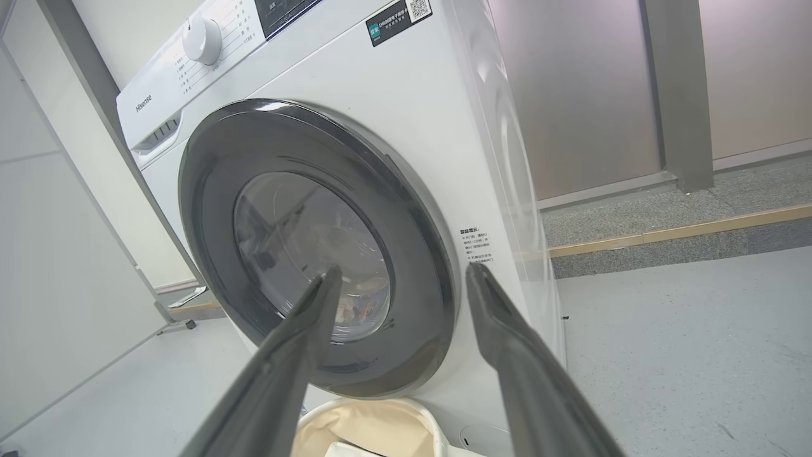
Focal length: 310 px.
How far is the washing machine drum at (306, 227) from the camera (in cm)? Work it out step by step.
Actual span ≈ 45.2 cm
Edges: (235, 103), (401, 394)
Span in pixels = √((401 − 235)² + (394 − 103)²) = 335 px
Distance = focal length × actual span ÷ span in pixels = 310 × 45.2 ÷ 335 = 41.8 cm
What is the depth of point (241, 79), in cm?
40.4
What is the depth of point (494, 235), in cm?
35.5
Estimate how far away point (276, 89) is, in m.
0.39
